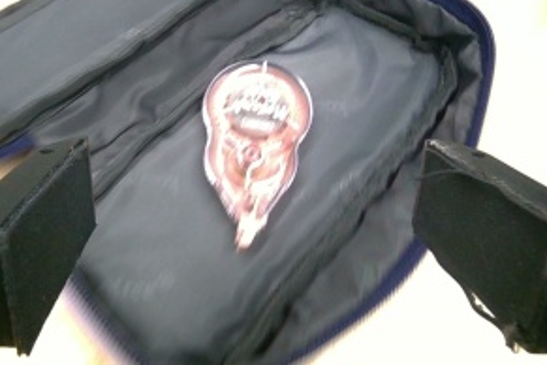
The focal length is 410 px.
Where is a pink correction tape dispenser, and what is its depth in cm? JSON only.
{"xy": [258, 102], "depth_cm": 21.9}
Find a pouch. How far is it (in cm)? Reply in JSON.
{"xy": [93, 63], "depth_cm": 18.2}
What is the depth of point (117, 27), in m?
0.199
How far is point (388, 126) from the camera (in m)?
0.196
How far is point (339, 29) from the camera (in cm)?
23.6
